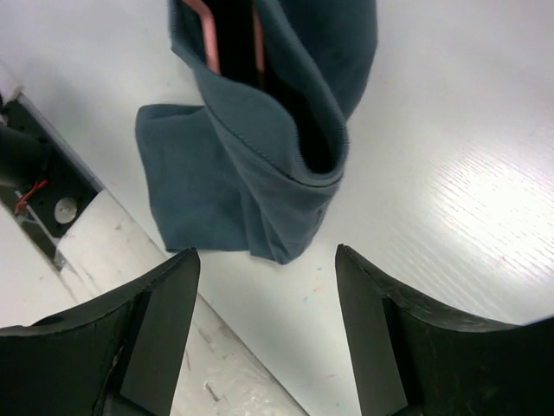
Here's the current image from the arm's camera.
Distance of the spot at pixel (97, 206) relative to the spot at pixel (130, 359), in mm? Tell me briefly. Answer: About 336 mm apart.
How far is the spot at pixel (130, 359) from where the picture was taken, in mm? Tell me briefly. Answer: Looks like 82 mm.
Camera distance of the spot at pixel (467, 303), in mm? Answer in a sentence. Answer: The spot at pixel (467, 303) sits about 259 mm away.
